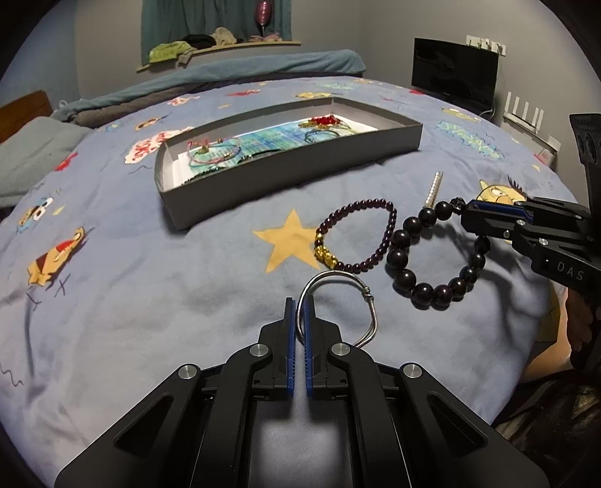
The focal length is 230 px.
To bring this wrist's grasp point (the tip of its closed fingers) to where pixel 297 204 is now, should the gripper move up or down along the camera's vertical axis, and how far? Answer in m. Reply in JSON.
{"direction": "up", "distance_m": 0.067}

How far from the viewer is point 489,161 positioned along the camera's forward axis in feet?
0.789

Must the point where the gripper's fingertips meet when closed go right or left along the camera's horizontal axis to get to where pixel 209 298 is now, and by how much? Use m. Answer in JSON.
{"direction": "left", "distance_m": 0.052}

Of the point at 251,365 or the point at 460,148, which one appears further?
the point at 460,148

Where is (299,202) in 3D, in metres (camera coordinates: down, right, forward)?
(-0.035, 0.000, 0.175)

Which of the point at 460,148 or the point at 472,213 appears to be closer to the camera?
the point at 472,213

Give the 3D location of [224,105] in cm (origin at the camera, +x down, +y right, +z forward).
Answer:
(-39.1, -21.0, 52.5)

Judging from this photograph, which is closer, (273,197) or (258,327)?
(258,327)

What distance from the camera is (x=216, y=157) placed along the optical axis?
0.853ft

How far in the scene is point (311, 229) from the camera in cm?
15.9

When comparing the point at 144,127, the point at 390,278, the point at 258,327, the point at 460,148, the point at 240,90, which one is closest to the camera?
the point at 258,327

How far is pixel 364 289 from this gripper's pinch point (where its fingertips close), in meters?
0.039

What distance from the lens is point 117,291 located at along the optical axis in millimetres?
116

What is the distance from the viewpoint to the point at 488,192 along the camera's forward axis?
195mm

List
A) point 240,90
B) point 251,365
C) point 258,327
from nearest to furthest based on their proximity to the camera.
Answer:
point 251,365 < point 258,327 < point 240,90

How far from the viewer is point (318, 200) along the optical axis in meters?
0.177

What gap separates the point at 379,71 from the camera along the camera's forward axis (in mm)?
1662

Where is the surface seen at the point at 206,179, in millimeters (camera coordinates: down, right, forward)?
(-49, -67, 150)

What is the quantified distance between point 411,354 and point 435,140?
0.323m

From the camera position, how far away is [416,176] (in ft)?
0.657

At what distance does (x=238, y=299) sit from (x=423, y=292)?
109 mm

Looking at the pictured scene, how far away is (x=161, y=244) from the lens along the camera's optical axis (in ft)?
0.492

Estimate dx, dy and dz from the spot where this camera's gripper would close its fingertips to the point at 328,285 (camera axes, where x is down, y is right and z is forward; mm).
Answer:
(-12, 17, 4)

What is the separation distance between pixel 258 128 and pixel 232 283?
10.94 inches

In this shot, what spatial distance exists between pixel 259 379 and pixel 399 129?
25.6cm

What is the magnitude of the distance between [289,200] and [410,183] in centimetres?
11.4

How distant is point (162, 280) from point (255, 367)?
3.78 inches
